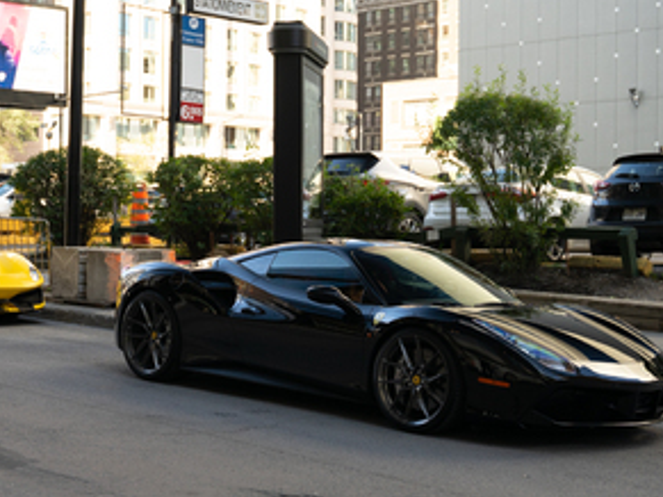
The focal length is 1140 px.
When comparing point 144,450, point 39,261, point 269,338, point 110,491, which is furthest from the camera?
point 39,261

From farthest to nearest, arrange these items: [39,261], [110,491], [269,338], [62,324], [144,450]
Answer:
[39,261]
[62,324]
[269,338]
[144,450]
[110,491]

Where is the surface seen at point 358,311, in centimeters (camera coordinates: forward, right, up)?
(803, 19, -44)

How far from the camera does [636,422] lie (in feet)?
24.4

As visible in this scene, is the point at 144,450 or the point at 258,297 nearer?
the point at 144,450

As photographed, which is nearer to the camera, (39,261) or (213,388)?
(213,388)

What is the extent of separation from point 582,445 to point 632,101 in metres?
43.1

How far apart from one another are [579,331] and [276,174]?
21.6 ft

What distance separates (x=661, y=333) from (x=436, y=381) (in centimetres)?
566

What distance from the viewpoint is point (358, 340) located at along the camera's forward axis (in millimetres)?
7976

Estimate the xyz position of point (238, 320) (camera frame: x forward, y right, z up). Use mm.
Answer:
(8812, -727, -557)

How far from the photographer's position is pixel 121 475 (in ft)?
19.8

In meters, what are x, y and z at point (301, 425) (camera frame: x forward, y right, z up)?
(7.73, -0.20, -1.20)

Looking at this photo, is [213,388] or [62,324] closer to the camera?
[213,388]

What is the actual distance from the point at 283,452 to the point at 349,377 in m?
1.31

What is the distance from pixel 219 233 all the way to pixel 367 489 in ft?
35.6

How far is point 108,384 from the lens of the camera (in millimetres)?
9195

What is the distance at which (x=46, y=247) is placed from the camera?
18.4 meters

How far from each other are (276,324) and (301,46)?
6.12 m

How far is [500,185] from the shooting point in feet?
46.2

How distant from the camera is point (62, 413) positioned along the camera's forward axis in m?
7.76

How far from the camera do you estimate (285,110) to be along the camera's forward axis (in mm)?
13695

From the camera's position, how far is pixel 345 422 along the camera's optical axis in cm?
785
